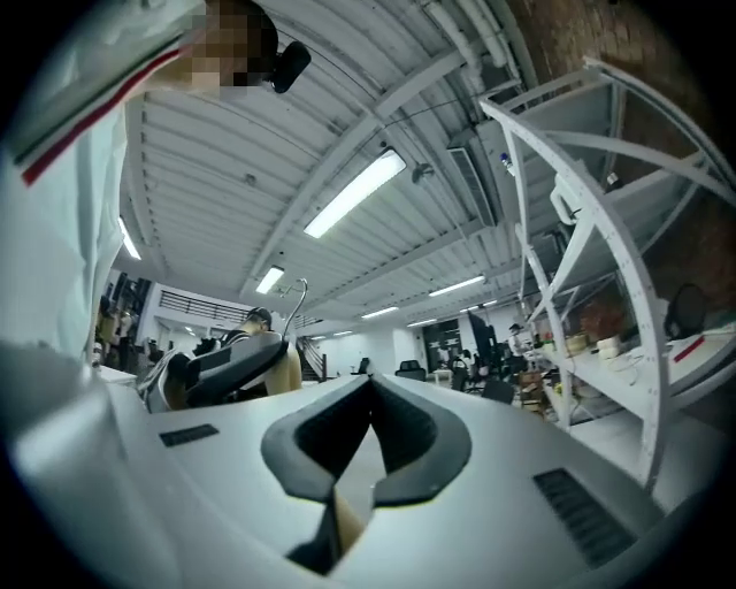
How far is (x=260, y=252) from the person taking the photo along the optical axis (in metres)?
2.477

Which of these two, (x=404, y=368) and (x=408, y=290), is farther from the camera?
(x=408, y=290)

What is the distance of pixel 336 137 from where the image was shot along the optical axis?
118.8 cm

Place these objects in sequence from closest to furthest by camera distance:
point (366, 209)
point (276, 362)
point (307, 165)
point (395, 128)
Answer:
point (276, 362), point (395, 128), point (307, 165), point (366, 209)

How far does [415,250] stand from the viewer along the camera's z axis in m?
2.773

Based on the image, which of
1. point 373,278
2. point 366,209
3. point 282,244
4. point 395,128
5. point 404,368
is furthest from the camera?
point 373,278

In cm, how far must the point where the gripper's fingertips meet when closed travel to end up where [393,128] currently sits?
174.8

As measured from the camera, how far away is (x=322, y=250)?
8.765 feet

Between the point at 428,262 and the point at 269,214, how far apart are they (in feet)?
8.858

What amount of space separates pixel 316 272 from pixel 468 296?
3.462 m

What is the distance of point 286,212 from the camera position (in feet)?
5.508

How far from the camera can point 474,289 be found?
3.750 m

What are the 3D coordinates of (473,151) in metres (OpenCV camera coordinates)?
(0.834, -1.122, 1.065)

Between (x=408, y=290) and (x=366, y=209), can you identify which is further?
(x=408, y=290)

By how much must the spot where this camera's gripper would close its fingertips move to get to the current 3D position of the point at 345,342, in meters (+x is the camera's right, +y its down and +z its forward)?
(-0.695, 1.451, 4.742)

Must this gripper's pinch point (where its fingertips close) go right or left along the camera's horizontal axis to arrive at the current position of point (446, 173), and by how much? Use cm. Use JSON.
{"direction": "right", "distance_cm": 80.7}

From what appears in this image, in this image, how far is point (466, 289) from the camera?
3782 millimetres

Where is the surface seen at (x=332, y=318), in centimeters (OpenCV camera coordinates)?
(-90.7, 69.0, 416.6)

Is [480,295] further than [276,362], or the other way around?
[480,295]

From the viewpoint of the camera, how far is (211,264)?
8.609 ft

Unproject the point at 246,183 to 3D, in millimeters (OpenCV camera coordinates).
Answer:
(-1299, -1121, 1440)

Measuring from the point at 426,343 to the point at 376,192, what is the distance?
157.49 inches

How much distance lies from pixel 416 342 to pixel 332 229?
3.599m

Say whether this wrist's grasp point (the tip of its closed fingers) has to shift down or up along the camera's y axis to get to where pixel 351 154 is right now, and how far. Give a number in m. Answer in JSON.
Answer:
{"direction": "up", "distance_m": 1.277}

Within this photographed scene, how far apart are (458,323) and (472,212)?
2.886m

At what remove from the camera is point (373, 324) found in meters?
4.509

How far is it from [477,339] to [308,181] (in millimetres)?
2404
